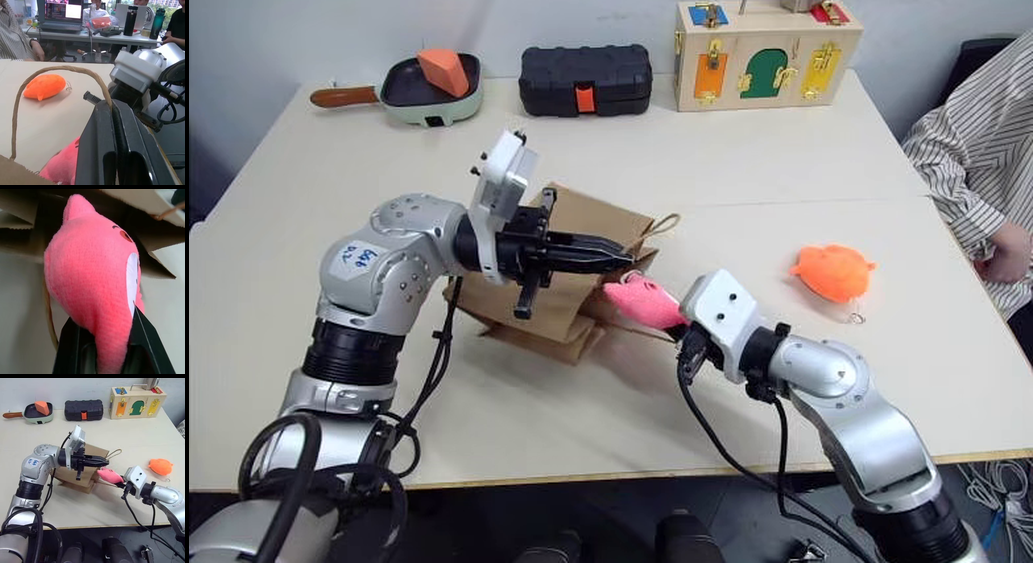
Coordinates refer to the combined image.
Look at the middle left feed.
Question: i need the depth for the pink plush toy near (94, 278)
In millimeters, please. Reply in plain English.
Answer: From where the picture was taken, the pink plush toy near (94, 278) is about 54 mm away.

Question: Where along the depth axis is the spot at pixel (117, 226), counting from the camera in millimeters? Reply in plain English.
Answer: The depth at the spot at pixel (117, 226) is 79 mm.

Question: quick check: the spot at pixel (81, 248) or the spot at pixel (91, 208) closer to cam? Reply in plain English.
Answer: Measured from the camera, the closer of the spot at pixel (81, 248) and the spot at pixel (91, 208) is the spot at pixel (81, 248).

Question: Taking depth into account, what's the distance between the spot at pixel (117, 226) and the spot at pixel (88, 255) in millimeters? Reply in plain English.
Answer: A straight line from the spot at pixel (117, 226) to the spot at pixel (88, 255) would be 33 mm long.

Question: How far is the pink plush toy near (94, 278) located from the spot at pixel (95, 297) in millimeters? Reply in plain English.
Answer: A straight line from the pink plush toy near (94, 278) to the spot at pixel (95, 297) would be 7 mm long.

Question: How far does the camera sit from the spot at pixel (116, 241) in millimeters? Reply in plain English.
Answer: The range from the camera to the spot at pixel (116, 241) is 64 mm.

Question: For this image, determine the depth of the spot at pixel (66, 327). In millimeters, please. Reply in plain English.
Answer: The spot at pixel (66, 327) appears at a camera distance of 63 mm.

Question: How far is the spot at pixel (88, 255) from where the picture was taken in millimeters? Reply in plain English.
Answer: From the viewpoint of this photo, the spot at pixel (88, 255) is 57 mm away.

